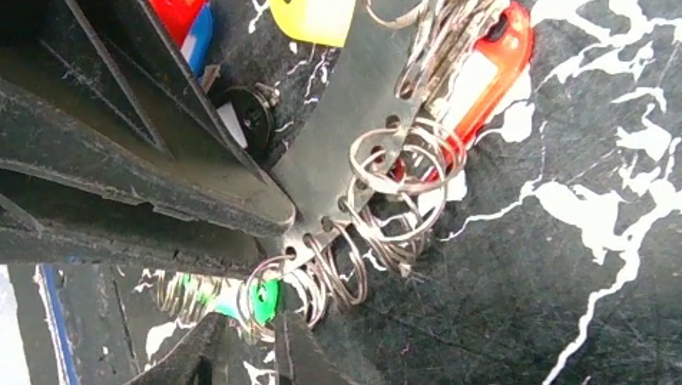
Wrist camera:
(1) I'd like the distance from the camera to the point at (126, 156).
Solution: Approximately 0.131 m.
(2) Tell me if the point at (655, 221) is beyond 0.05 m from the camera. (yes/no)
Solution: Yes.
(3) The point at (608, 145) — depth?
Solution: Approximately 0.122 m.
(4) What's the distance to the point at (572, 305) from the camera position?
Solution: Approximately 0.126 m.
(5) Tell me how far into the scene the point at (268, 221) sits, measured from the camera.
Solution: Approximately 0.154 m.
